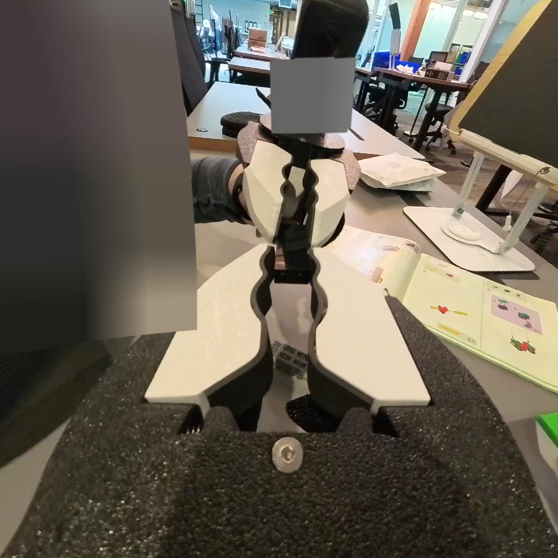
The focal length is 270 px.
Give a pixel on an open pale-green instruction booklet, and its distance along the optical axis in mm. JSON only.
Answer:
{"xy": [483, 323], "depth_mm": 349}

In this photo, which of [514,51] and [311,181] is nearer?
[311,181]

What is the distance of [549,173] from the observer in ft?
1.112

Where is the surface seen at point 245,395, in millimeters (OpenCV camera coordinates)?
(-9, 30, 72)

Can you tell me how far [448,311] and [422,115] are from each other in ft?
16.908

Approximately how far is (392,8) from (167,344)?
410.5 centimetres

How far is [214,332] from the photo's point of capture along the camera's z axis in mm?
81

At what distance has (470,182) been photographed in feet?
1.731

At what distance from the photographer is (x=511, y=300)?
390 millimetres

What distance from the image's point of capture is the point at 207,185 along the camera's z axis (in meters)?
0.283

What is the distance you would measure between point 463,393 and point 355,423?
0.028 m

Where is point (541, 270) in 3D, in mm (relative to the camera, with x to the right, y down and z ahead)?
(471, -16, 461)

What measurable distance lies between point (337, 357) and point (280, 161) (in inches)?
5.79

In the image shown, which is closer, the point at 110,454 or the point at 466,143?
the point at 110,454

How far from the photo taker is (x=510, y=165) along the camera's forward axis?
40.5 cm

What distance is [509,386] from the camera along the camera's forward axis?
28.7 cm

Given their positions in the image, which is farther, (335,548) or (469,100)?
(469,100)

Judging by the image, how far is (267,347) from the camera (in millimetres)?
79
